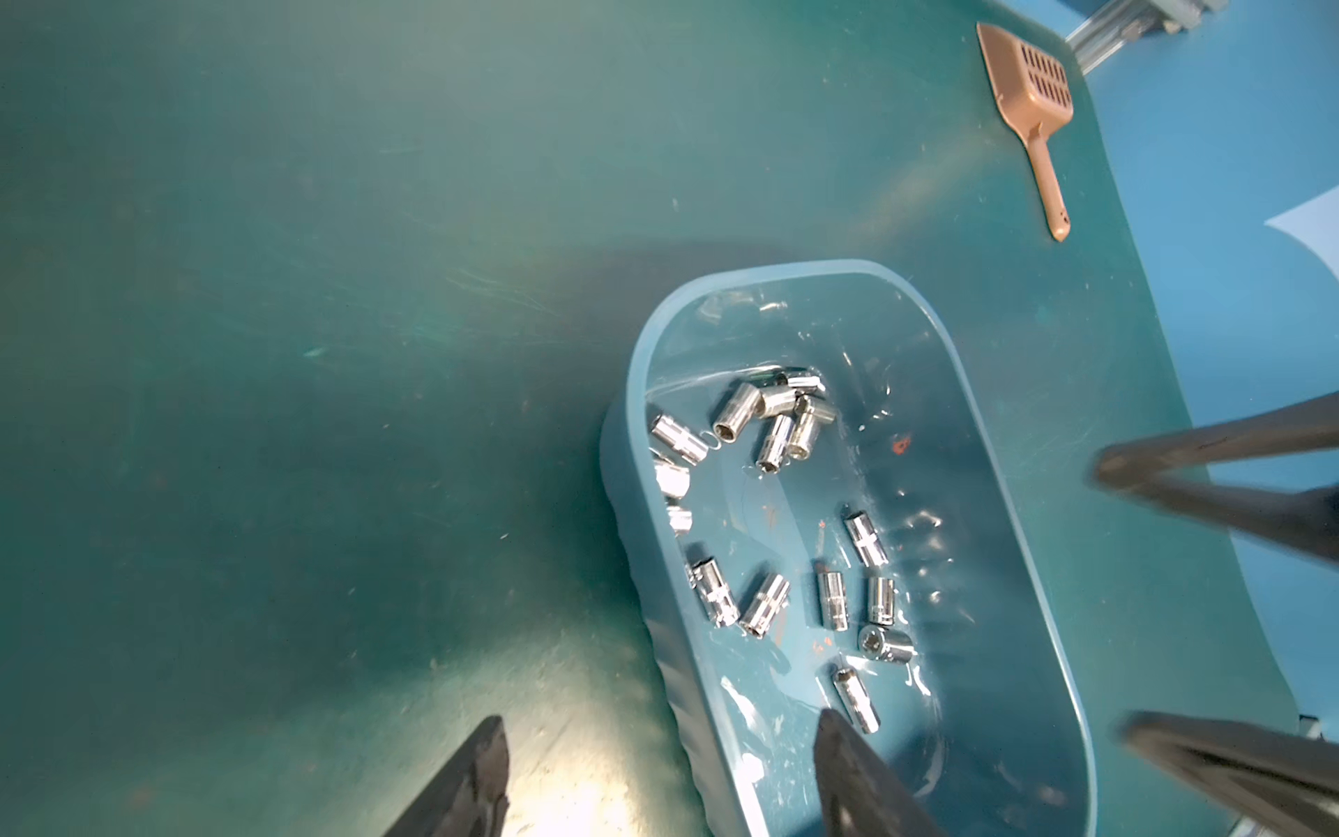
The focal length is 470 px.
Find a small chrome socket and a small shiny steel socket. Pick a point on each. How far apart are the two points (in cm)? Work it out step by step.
Small chrome socket: at (741, 408), depth: about 20.9 cm
Small shiny steel socket: at (853, 692), depth: about 20.8 cm
Gap across the image: about 12.8 cm
Depth gap = 20.9 - 20.8 = 0.1 cm
Distance = sqrt(gap across the image^2 + depth gap^2) = sqrt(12.8^2 + 0.1^2) = 12.8 cm
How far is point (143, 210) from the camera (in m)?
0.141
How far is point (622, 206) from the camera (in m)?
0.215
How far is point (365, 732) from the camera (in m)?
0.140
